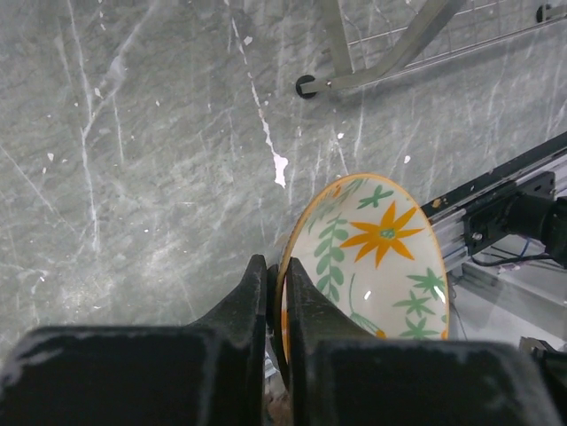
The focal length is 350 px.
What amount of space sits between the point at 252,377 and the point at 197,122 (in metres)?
0.313

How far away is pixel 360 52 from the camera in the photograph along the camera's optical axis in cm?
38.3

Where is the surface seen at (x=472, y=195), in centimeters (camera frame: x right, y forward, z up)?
(28.6, 51.7, 3.0)

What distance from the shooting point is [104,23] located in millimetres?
284

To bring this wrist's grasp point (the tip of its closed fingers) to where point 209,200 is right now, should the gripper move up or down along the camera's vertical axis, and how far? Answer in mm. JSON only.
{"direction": "up", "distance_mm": 34}

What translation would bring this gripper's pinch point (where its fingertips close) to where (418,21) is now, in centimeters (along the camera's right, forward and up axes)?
(7.6, 4.6, 12.9)

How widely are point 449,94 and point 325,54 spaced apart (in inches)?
7.51

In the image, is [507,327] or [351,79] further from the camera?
[507,327]

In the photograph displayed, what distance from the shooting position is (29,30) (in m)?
0.266

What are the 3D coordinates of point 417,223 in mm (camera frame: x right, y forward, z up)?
(73, 187, -4)

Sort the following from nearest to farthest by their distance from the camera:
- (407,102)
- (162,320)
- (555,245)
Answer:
(162,320) → (407,102) → (555,245)

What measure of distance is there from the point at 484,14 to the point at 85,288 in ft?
1.852

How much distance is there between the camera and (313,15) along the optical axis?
35.2cm

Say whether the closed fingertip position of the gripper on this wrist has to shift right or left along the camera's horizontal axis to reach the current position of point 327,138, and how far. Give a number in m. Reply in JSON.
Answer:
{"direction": "right", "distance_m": 0.049}

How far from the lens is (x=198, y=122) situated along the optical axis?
0.333 meters

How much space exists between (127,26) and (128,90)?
5.2 cm

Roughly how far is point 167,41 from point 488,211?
49.1cm

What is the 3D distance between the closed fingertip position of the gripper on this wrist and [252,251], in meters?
0.246

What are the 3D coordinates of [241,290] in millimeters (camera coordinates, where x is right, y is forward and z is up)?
(-12, 100, -22)

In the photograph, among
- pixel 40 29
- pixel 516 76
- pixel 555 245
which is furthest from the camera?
pixel 516 76

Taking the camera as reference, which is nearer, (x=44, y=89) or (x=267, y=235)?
(x=44, y=89)

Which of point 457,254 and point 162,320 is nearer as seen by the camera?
point 162,320

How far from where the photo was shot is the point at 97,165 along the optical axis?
1.011ft

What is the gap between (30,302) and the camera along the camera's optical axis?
1.030 ft

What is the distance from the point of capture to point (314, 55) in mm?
363

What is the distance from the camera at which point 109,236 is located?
12.88 inches

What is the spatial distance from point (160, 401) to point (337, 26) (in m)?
0.322
